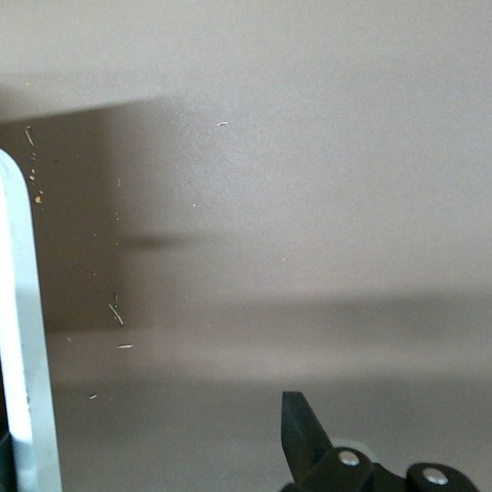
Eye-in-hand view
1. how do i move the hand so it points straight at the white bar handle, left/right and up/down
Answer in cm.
left by 4.3 centimetres and up by 8.5 centimetres
